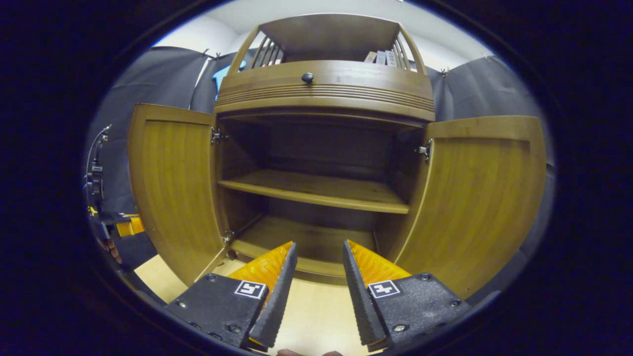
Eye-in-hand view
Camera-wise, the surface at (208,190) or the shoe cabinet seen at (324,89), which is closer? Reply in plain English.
The shoe cabinet seen at (324,89) is nearer.

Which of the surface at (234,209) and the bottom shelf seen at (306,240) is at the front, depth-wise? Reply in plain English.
The surface at (234,209) is in front.

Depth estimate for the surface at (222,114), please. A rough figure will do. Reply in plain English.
Estimated at 347 mm.

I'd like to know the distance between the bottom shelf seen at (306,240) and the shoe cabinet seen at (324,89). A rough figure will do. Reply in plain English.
About 629 mm, straight-line.

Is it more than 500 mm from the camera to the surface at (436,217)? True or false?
False.

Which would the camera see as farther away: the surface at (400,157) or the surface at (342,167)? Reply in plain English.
The surface at (342,167) is further away.

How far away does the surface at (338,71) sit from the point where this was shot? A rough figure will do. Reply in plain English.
Approximately 273 mm.

